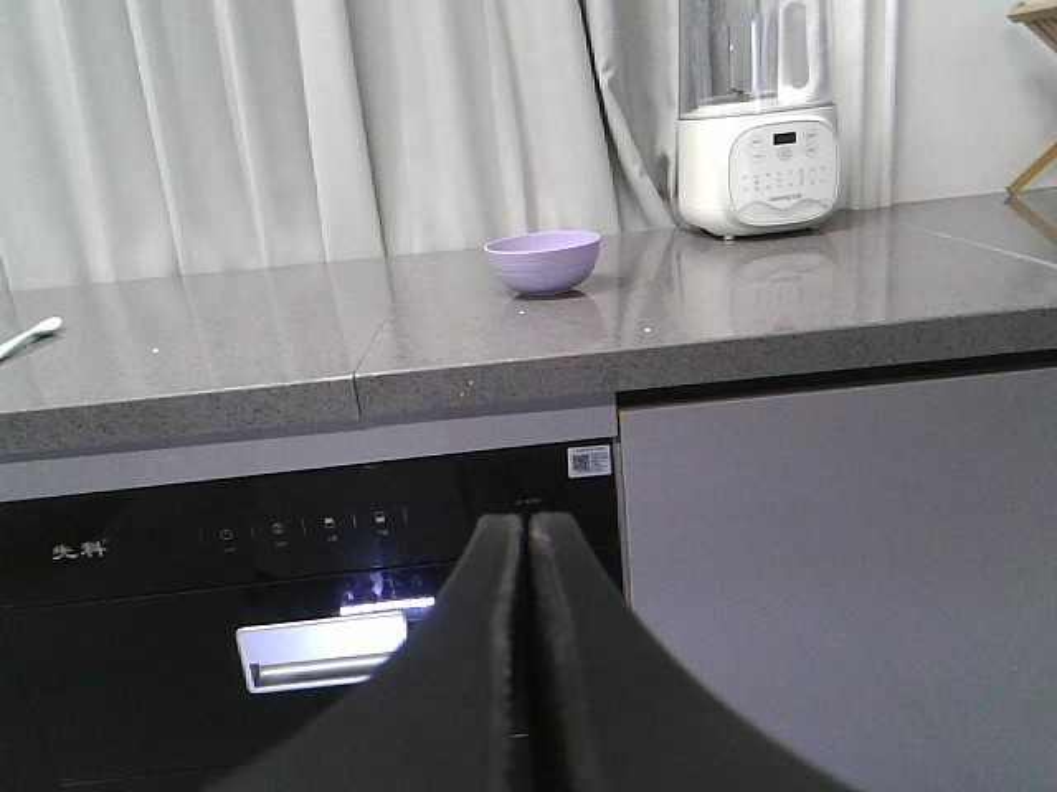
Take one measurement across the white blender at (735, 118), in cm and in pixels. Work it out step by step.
Physical span ~ 20.7 cm
Opposite edges: (679, 118), (834, 118)
Apparent span = 834 - 679 = 155 px
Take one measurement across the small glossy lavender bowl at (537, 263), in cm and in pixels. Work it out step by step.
Physical span ~ 11.4 cm
Opposite edges: (492, 263), (595, 263)
Apparent span = 595 - 492 = 103 px
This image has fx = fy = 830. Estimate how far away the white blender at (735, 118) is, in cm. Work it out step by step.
Distance = focal length * physical span / apparent span = 830 * 20.7 / 155 = 110.8 cm
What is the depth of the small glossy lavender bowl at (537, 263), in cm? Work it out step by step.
Distance = focal length * physical span / apparent span = 830 * 11.4 / 103 = 91.9 cm
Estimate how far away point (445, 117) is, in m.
1.288
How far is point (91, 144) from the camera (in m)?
1.268
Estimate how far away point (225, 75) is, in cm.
125.9
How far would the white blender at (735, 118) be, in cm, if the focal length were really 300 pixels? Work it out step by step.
Distance = focal length * physical span / apparent span = 300 * 20.7 / 155 = 40.1 cm
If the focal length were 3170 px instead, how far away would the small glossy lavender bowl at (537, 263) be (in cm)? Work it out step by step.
Distance = focal length * physical span / apparent span = 3170 * 11.4 / 103 = 350.9 cm
